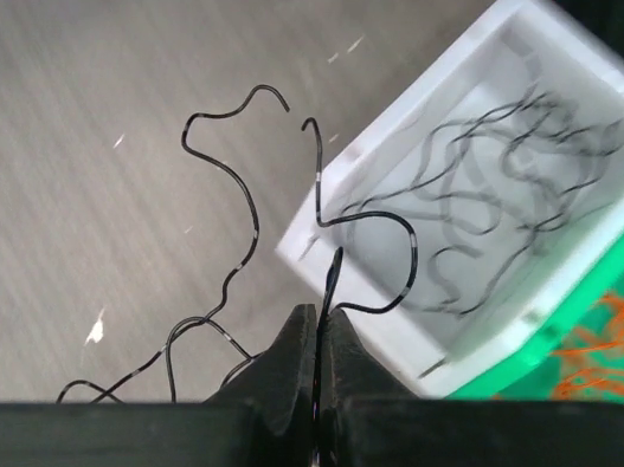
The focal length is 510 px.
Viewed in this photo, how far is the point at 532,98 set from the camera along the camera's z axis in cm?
29.2

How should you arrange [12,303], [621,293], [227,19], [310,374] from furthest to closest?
[227,19] > [12,303] > [621,293] > [310,374]

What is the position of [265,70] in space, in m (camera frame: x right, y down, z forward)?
(-0.030, -0.107, 0.341)

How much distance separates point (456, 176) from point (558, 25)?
98mm

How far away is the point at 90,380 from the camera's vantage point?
0.306 metres

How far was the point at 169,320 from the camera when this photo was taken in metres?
0.311

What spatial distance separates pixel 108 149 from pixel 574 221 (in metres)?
0.290

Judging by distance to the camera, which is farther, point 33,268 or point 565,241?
point 33,268

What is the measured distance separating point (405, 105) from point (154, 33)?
0.196 meters

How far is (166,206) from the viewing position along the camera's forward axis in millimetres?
326

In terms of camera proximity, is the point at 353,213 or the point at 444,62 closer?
the point at 444,62

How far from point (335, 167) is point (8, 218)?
22.2cm

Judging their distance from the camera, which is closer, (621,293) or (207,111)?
(621,293)

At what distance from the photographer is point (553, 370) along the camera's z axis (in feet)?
0.944

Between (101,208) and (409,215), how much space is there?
193 millimetres

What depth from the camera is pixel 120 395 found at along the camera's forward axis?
304mm

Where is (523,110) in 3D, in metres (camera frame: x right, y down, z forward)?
(0.127, -0.074, 0.305)

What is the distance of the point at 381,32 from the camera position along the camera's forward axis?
342 mm

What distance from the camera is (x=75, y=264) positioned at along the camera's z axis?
321 millimetres

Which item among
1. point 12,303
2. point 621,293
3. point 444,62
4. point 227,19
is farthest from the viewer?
point 227,19

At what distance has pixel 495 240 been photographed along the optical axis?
306 mm

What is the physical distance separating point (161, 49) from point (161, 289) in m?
0.160

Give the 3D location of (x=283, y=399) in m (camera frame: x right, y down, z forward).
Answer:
(-0.004, 0.026, 0.078)
